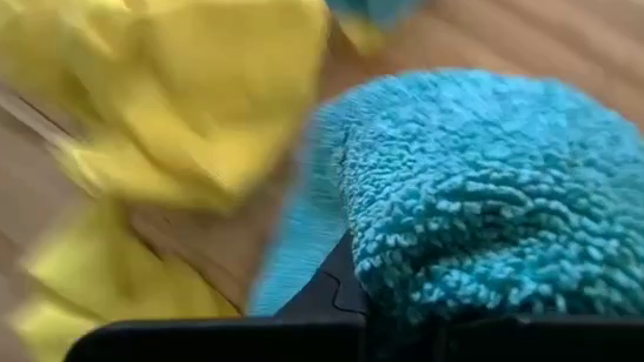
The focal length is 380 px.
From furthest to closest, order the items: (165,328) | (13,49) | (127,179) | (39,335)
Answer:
(39,335), (13,49), (127,179), (165,328)

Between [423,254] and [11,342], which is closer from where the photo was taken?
[423,254]

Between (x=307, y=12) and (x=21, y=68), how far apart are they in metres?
0.222

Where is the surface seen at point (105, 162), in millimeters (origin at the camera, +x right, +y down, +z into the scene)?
(-144, -12, 263)

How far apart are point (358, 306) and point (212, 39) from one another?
244 millimetres

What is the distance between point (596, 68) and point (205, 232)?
41.0 centimetres

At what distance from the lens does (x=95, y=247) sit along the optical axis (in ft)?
1.168

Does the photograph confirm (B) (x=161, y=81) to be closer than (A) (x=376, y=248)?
No

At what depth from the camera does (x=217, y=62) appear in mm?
265

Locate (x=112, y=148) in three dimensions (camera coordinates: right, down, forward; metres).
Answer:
(-0.143, -0.022, 0.269)

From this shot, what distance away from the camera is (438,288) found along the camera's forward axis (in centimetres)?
6.5

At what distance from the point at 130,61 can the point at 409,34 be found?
0.251m

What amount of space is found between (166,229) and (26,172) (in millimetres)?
154

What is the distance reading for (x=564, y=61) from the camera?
356 mm

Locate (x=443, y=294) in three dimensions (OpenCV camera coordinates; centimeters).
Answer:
(2.0, 1.9, 6.3)

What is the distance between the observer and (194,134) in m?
0.272

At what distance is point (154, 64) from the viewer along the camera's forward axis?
263 millimetres

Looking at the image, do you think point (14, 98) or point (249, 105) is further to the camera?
point (14, 98)

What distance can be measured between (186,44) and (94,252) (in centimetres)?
21.4

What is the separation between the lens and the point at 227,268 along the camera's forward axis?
36.1 cm

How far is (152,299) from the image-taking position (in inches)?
13.31

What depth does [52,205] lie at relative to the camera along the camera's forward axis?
0.383 metres

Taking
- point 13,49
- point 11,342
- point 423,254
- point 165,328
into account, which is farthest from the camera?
point 11,342
